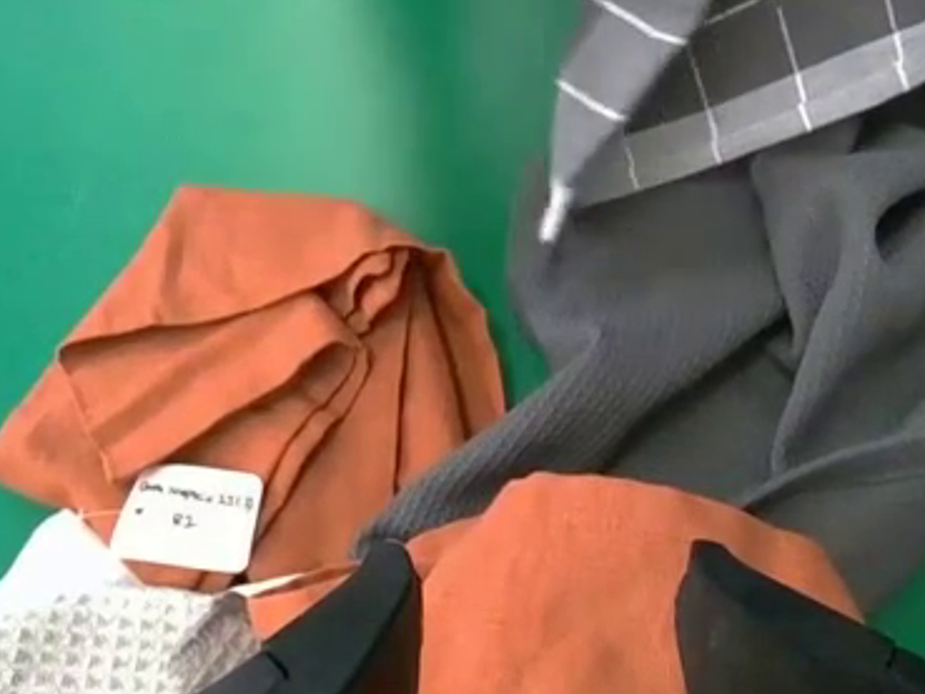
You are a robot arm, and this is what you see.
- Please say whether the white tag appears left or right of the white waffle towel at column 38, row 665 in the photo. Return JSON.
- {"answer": "right"}
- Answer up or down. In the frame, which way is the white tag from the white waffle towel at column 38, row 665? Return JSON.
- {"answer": "up"}
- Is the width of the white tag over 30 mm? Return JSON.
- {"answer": true}
